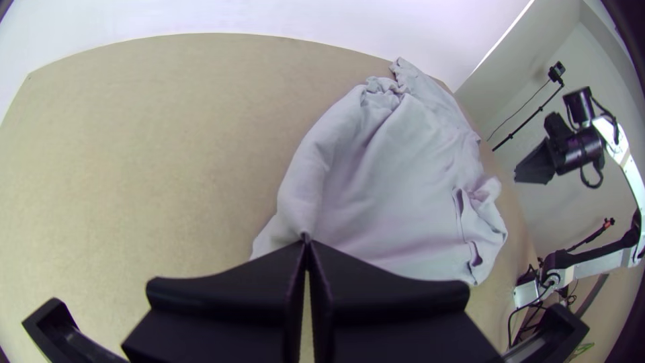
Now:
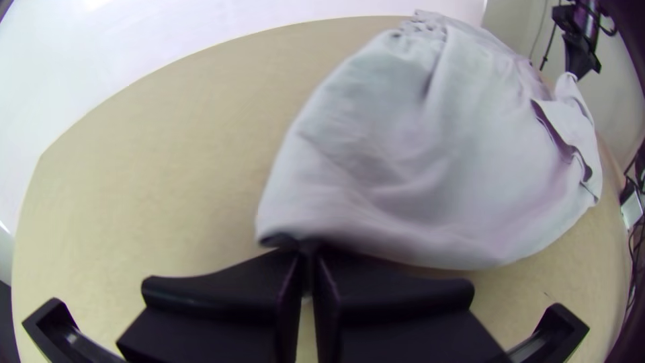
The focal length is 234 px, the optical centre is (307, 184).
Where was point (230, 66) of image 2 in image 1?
[219, 67]
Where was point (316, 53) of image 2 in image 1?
[288, 81]
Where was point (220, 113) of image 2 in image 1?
[200, 114]
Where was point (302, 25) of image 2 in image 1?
[291, 43]
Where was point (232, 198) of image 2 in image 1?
[194, 185]
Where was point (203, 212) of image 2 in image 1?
[174, 188]
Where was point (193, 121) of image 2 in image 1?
[178, 111]
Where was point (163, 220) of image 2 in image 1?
[144, 185]
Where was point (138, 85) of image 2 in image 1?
[139, 47]
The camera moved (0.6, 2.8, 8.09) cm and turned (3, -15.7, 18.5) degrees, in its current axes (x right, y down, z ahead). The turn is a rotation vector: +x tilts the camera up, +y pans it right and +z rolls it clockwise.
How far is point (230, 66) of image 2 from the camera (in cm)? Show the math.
In image 1: (219, 67)
Lens distortion: too large to triangulate
Depth ≈ 25.5 cm
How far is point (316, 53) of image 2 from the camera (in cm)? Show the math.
In image 1: (288, 81)
Lens distortion: too large to triangulate
Depth ≈ 26.2 cm
